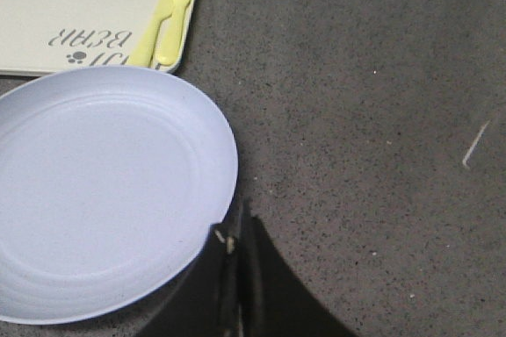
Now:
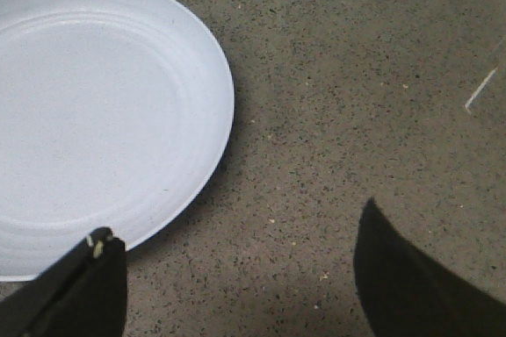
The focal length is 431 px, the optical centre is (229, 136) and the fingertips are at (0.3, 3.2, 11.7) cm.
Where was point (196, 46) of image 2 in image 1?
[203, 117]
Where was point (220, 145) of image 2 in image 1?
[227, 200]
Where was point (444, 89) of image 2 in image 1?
[424, 143]
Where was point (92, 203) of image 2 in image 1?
[116, 255]
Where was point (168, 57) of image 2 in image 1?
[179, 128]
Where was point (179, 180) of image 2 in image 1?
[192, 232]
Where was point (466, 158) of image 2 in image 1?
[448, 203]
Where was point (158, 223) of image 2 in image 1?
[174, 270]
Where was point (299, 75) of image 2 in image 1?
[294, 137]
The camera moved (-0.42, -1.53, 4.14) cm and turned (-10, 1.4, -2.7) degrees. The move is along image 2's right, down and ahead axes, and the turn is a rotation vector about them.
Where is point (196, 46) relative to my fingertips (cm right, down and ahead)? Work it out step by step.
Same point in image 1: (203, 117)
Lens distortion: small
Corrected for the turn = (203, 117) rotated by (10, -1.4, 2.7) degrees = (194, 39)
Parallax in y = 39 - 46 = -7 px, too small to triangulate
Depth ~ 31.1 cm
Right of the camera = (x - centre x) * depth / focal length = (196 - 229) * 31.1 / 431 = -2.4 cm
Down from the camera = (y - centre y) * depth / focal length = (46 - 136) * 31.1 / 431 = -6.5 cm
Offset = (right, down, depth) - fingertips = (-2.4, -6.5, 31.1) - (0.3, 3.2, 11.7) = (-2.7, -9.7, 19.4) cm
Is that point where the fingertips would close? no
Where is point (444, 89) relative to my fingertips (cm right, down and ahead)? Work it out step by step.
Same point in image 1: (424, 143)
Lens distortion: small
Corrected for the turn = (424, 143) rotated by (10, -1.4, 2.7) degrees = (415, 77)
Parallax in x = 415 - 444 = -29 px
Pixels from centre = 415 - 229 = 186 px
Depth = (focal length * move right - pixels from centre * move ahead) / parallax = (431 * (-0.42) - 186 * 4.14) / (-29) = (-181.02 - 770.04) / (-29) = -951.06 / (-29) = 32.8 cm
Right of the camera ~ 16.2 cm
Down from the camera ~ -3.6 cm
Offset = (right, down, depth) - fingertips = (16.2, -3.6, 32.8) - (0.3, 3.2, 11.7) = (15.9, -6.8, 21.1) cm
Is that point where the fingertips would close? no
